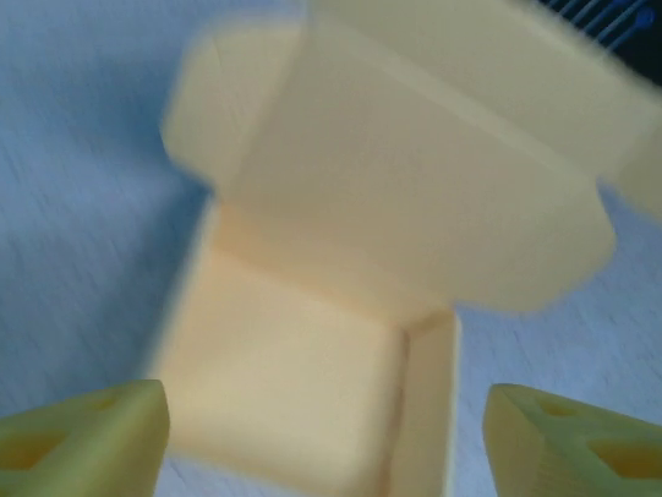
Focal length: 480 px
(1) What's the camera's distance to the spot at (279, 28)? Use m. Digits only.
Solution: 0.170
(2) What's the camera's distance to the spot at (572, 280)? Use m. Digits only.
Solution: 0.240
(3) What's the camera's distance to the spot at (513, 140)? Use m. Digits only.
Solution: 0.193
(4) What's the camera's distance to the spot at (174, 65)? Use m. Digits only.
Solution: 0.312
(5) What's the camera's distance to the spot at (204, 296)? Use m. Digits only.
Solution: 0.250
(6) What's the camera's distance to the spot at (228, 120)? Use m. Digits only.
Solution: 0.195
